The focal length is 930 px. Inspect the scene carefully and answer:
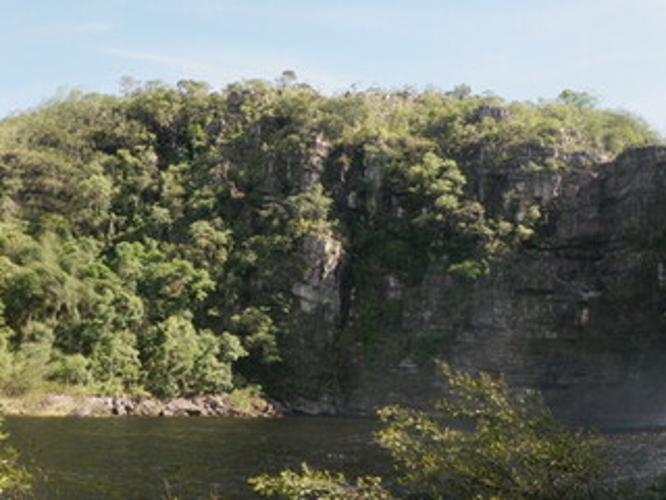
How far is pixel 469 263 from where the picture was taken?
64.0 m

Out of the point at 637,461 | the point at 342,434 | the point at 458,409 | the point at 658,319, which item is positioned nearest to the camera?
the point at 458,409

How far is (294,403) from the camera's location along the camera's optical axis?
62.8 m

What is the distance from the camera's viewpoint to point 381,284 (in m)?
67.7

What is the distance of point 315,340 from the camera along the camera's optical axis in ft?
212

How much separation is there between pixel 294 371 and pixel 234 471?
3629 centimetres

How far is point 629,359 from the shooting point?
59.4 meters

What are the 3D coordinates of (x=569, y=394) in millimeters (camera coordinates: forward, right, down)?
(60374, 15542, 9492)

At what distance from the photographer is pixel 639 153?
204 feet

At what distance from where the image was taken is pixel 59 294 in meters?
62.2

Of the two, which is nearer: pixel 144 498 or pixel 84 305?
pixel 144 498

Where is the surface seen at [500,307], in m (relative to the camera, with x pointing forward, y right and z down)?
(62.54, 11.41, 3.88)

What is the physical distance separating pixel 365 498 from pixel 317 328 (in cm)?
5470

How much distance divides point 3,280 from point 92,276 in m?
6.20

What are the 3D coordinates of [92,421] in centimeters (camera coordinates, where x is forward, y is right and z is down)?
(4615, -1182, 847)

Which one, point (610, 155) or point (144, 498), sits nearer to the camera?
point (144, 498)

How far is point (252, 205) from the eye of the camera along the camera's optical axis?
241ft

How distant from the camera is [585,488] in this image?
36.4 ft

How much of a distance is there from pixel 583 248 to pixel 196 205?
99.0 feet

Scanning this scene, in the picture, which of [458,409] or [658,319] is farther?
[658,319]

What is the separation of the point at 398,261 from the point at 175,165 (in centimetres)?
2270

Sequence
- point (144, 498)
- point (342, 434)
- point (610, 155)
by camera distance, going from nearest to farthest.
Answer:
1. point (144, 498)
2. point (342, 434)
3. point (610, 155)

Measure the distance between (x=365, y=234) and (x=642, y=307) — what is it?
21.3 m
